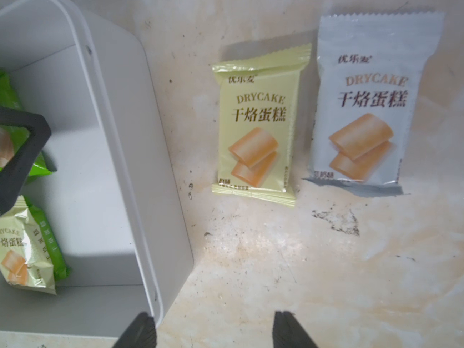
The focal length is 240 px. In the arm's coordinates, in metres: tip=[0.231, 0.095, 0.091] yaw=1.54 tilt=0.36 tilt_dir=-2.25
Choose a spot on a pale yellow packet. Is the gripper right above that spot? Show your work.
Pale yellow packet: at (256, 127)
Going straight down, the gripper lands at: (250, 223)
Offset right in the picture ≈ 0.003 m
Offset up in the picture ≈ 0.063 m
Picture right, in the arm's axes = (cos(yaw), sin(yaw)) = (cos(1.54), sin(1.54)) = (0.031, 1.000)
Picture up, in the arm's axes = (-sin(yaw), cos(yaw)) = (-1.000, 0.031)
Move = offset right × picture right + offset up × picture up = 0.003 × (0.031, 1.000) + 0.063 × (-1.000, 0.031) = (-0.063, 0.005) m
New position = tip + move = (0.231, 0.095) + (-0.063, 0.005) = (0.168, 0.100) m
Length of the move = √((-0.063)² + 0.005²) = 0.063 m
Lined up (within 0.02 m)? 0.063 ≥ 0.02, so no
